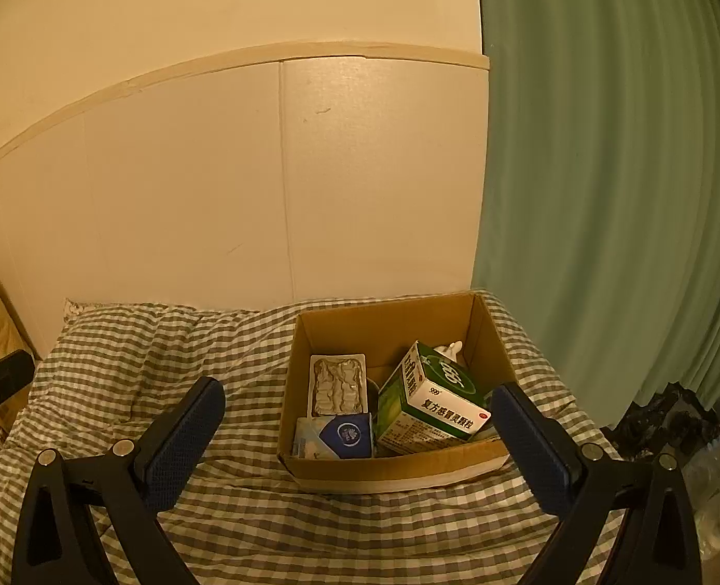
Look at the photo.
The 3D distance between the green curtain seen at x=619, y=174 and the blister pack seen at x=336, y=384 comes to 0.738 meters.
From the checked bedcover seen at x=163, y=350 to the open cardboard box seen at x=401, y=464 it is 0.408 meters.
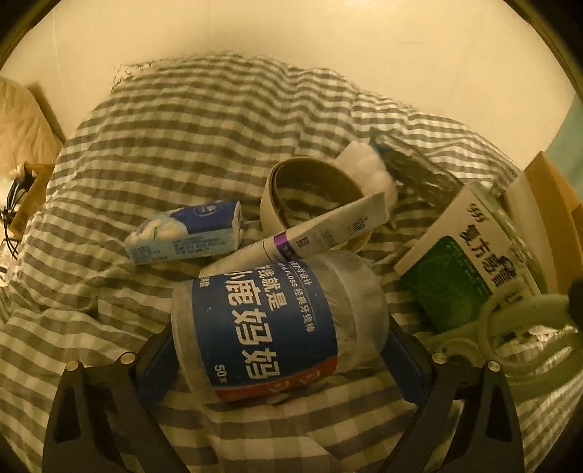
The 3D distance between the spot at x=155, y=310 and the tissue pack seen at x=186, y=232 comes to 0.048 meters.
From the blue label seen at x=276, y=324 to the white tube seen at x=320, y=229 it is 0.048 meters.
